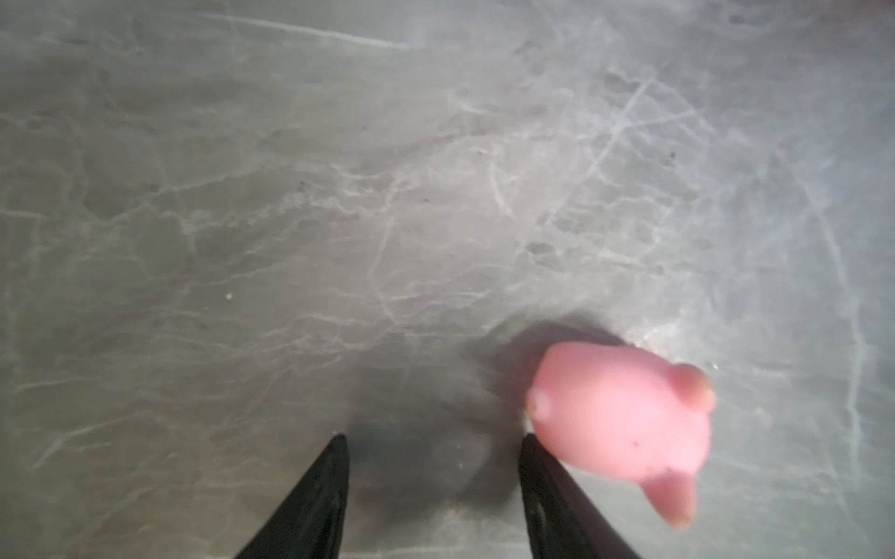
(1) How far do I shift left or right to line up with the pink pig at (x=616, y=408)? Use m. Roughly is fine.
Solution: Right by 0.04 meters.
